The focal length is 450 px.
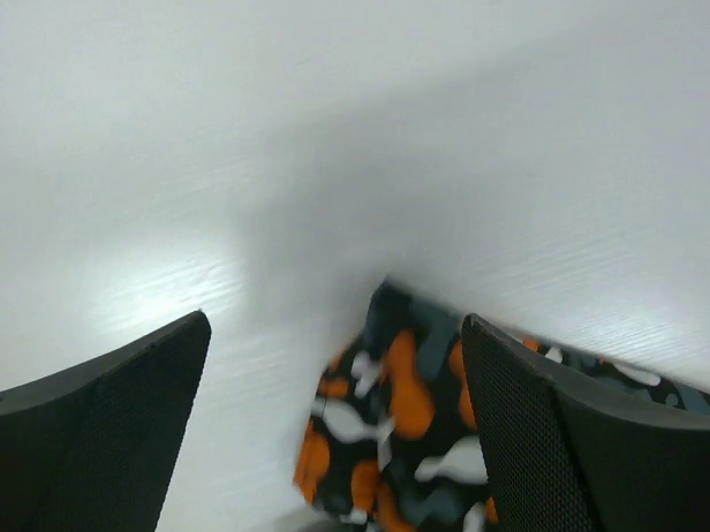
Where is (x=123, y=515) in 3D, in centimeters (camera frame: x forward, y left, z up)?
(9.3, 4.9, -5.3)

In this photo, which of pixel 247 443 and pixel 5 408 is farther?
pixel 247 443

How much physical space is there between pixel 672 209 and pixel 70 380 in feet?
1.160

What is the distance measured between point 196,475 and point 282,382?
0.270 ft

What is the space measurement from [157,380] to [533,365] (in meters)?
0.088

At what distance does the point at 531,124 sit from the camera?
0.289 m

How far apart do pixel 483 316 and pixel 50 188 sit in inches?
10.89

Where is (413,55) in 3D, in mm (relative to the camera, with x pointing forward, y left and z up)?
(275, -35, 128)

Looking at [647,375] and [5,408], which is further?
[647,375]

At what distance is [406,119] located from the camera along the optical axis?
279 millimetres

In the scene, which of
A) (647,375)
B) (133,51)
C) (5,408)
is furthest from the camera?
(647,375)

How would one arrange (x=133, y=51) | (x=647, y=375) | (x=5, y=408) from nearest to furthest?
(x=5, y=408), (x=133, y=51), (x=647, y=375)

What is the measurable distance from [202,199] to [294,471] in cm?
18.3

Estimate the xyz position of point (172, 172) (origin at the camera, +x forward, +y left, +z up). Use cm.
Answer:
(26.7, 10.8, 5.6)

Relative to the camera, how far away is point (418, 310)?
26.4 cm

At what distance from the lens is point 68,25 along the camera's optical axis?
25.2cm

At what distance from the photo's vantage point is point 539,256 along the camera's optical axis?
0.299 meters

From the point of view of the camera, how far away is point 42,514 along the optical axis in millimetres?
71

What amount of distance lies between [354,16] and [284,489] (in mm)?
300

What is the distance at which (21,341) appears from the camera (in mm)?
268

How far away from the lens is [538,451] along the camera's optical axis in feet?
0.287

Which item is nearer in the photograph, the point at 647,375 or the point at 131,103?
the point at 131,103

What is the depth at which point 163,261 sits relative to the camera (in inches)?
10.70
